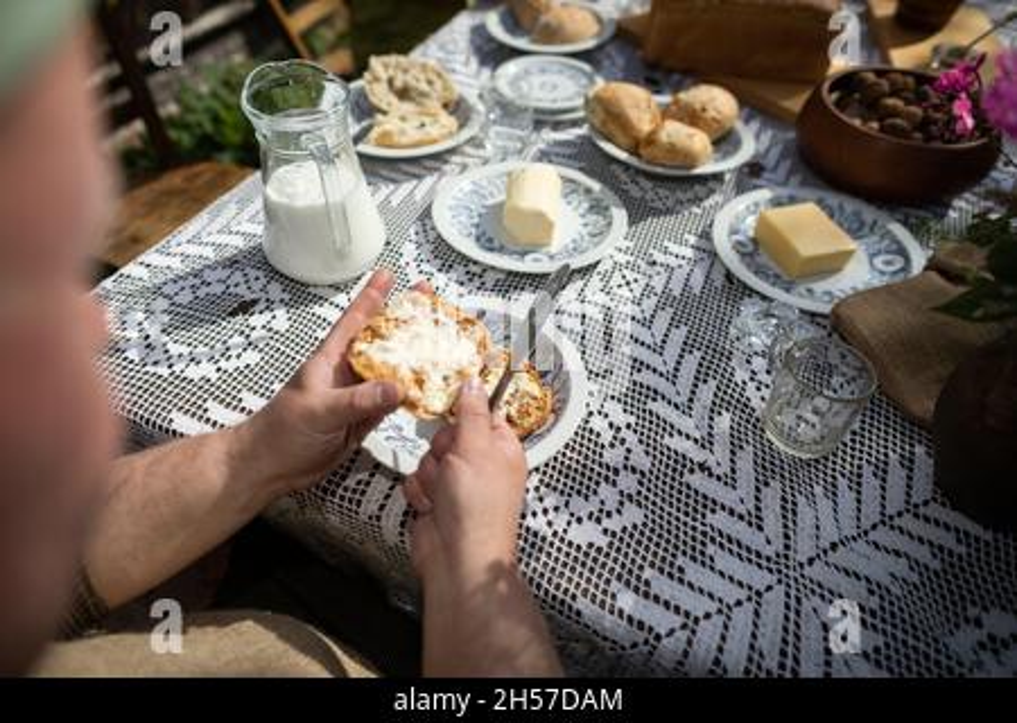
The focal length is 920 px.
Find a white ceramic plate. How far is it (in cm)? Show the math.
Pixel: (552, 369)
Edge pixels: (371, 455), (581, 360)
Apparent size = sqrt((581 - 371)^2 + (455 - 360)^2) = 230 px
Actual size: about 19.2 cm
Depth = focal length * actual size / apparent size = 920 * 19.2 / 230 = 76.8 cm
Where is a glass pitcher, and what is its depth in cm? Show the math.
Pixel: (310, 175)
Edge pixels: (283, 62), (335, 283)
Apparent size = sqrt((335 - 283)^2 + (283 - 62)^2) = 227 px
Actual size: about 21.4 cm
Depth = focal length * actual size / apparent size = 920 * 21.4 / 227 = 86.7 cm
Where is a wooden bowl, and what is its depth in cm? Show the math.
Pixel: (884, 152)
Edge pixels: (798, 125), (979, 179)
Apparent size = sqrt((979 - 798)^2 + (179 - 125)^2) = 189 px
Actual size: about 20.4 cm
Depth = focal length * actual size / apparent size = 920 * 20.4 / 189 = 99.3 cm
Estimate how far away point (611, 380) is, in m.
0.819
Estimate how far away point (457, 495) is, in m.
0.673
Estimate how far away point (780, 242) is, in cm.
93.9
